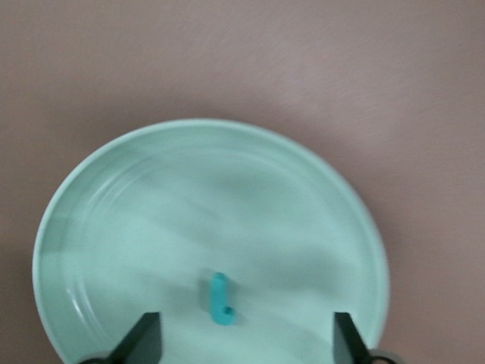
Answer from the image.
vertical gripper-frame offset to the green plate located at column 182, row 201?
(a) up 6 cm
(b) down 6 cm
a
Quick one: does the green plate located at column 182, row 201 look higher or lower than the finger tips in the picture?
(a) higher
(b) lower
a
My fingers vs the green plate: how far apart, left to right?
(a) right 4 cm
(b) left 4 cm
b
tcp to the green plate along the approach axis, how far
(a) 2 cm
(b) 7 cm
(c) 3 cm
c
